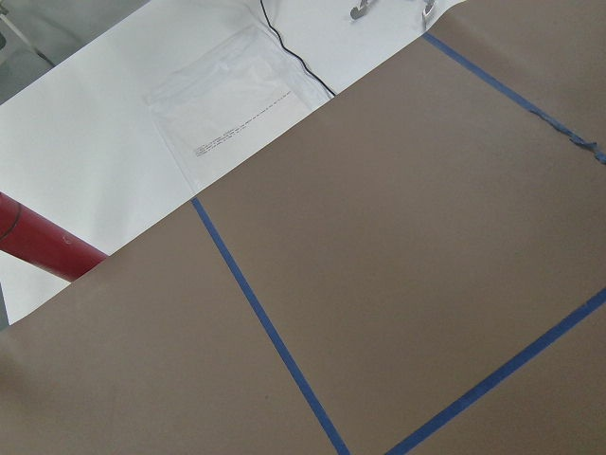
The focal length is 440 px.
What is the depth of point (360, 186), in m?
0.541
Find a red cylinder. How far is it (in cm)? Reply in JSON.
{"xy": [30, 237], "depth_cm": 57.0}
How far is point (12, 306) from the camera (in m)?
0.766
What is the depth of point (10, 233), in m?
0.546
